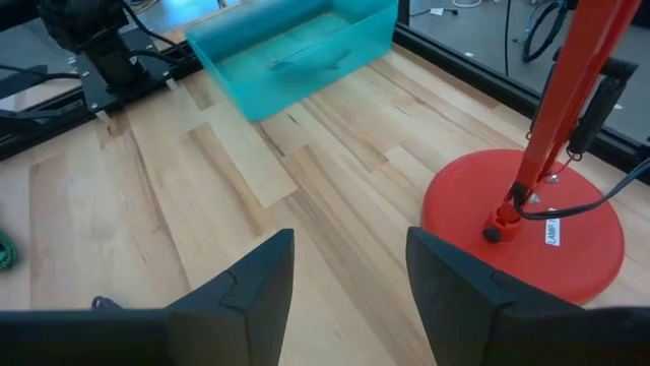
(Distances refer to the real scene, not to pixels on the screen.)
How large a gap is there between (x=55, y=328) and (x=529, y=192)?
238 mm

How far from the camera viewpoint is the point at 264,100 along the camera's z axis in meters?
0.41

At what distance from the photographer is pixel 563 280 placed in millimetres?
230

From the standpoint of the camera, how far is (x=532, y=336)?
52 millimetres

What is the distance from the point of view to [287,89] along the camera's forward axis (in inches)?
16.36

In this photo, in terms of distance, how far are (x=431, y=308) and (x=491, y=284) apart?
24 mm

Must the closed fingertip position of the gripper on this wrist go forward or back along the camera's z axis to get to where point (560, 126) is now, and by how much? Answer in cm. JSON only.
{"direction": "forward", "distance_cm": 4.4}

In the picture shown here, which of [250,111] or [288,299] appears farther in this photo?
[250,111]

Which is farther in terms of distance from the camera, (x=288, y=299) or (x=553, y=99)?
(x=553, y=99)

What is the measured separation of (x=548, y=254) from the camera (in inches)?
9.47

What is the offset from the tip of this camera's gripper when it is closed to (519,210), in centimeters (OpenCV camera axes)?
(12.3, -0.1, 11.1)

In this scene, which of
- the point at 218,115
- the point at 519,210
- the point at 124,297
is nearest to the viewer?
the point at 519,210

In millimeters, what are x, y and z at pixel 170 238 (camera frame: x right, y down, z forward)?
(-153, 54, 332)

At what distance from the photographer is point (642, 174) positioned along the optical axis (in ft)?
0.95

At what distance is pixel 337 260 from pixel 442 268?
0.22 m

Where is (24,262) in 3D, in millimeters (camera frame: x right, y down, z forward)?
(-310, 81, 340)

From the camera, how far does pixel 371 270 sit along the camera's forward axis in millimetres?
280

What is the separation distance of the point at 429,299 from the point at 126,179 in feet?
1.33

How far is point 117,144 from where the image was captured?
0.44 meters

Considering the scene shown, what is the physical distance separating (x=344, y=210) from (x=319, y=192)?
0.115 feet

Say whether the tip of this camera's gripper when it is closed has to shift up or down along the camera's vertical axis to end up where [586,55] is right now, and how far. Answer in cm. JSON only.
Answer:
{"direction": "up", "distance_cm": 6.6}

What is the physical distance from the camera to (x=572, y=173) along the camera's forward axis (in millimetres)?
280

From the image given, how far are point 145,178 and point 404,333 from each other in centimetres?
33.0

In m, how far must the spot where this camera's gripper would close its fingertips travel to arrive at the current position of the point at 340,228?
0.20

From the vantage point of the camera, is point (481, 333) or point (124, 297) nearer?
point (481, 333)

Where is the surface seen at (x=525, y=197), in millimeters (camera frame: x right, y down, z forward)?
(132, 8, 211)

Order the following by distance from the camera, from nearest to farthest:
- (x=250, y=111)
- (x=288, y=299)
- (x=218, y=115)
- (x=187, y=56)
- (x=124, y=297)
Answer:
(x=288, y=299), (x=124, y=297), (x=250, y=111), (x=218, y=115), (x=187, y=56)
